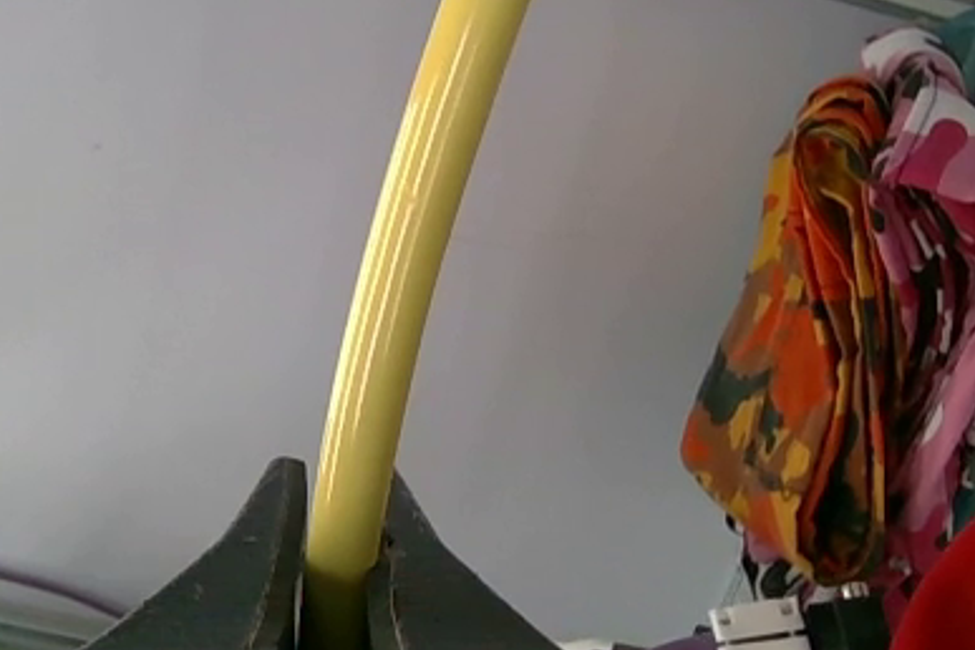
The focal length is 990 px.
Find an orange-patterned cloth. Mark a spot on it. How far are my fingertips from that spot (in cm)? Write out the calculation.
Where the fingertips would meet: pixel (335, 472), depth ≈ 14.9 cm
Orange-patterned cloth: pixel (789, 432), depth ≈ 55.8 cm
Ahead = object depth - fingertip depth = 55.8 - 14.9 = 40.9 cm
Right of the fingertips ≈ 24.7 cm
Down from the fingertips ≈ 3.3 cm
Distance = √(ahead² + right² + down²) = √(40.9² + 24.7² + 3.3²) = 47.9 cm
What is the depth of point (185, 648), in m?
0.08
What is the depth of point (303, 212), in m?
0.79
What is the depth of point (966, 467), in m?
0.51
